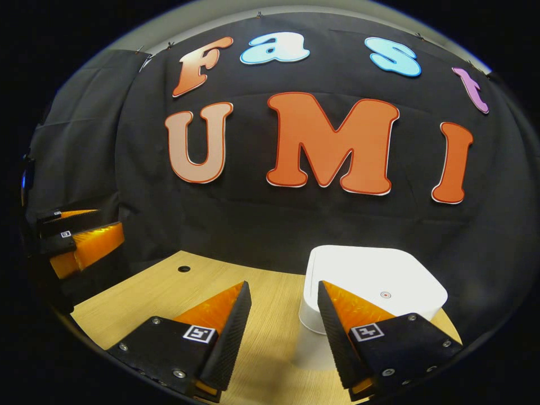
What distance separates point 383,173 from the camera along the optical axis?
16.25 inches

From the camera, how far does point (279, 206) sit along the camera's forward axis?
1.784ft

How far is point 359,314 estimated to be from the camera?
81 mm

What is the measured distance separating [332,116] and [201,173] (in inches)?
18.17

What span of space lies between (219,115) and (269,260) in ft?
1.917

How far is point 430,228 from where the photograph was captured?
400mm

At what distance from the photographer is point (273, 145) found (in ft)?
1.576

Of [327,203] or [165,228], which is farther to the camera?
[165,228]

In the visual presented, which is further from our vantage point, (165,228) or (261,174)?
(165,228)

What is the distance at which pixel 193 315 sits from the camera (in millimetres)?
86

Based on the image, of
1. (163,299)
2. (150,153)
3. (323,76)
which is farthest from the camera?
(150,153)

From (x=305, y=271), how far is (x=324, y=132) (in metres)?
0.531

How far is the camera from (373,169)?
41.7cm

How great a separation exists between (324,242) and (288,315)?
0.935 ft

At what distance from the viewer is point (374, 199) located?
44.9cm

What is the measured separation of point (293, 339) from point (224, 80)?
0.885 meters

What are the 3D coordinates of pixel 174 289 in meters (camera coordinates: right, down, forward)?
(-0.358, 0.357, 0.515)

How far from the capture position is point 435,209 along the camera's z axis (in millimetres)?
380

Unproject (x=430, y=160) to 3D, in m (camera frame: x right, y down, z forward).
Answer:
(0.456, -0.143, 0.347)

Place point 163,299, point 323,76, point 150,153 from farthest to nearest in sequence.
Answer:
point 150,153 → point 163,299 → point 323,76

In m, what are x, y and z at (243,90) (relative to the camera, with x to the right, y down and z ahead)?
(-0.088, -0.390, 0.445)

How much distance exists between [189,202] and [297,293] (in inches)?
21.35

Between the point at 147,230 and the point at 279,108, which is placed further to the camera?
the point at 147,230
